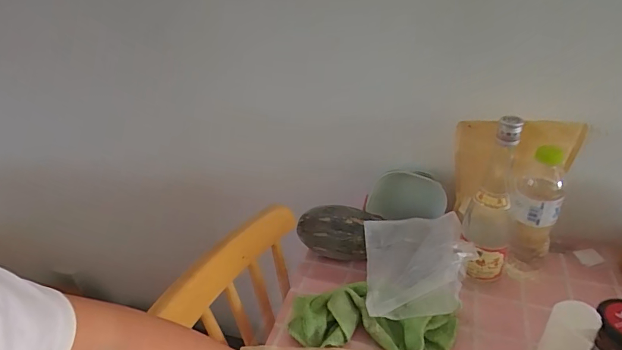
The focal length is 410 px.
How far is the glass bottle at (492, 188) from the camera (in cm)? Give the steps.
Opposite edges: (502, 116), (480, 279)
True size ~ 24.3 cm
Size in the image = sqrt((502 - 480)**2 + (279 - 116)**2) = 164 px
Depth = focal length * true size / size in the image = 410 * 24.3 / 164 = 60.8 cm
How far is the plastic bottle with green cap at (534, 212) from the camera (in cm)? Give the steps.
Opposite edges: (552, 145), (515, 277)
True size ~ 20.5 cm
Size in the image = sqrt((552 - 515)**2 + (277 - 145)**2) = 137 px
Depth = focal length * true size / size in the image = 410 * 20.5 / 137 = 61.4 cm
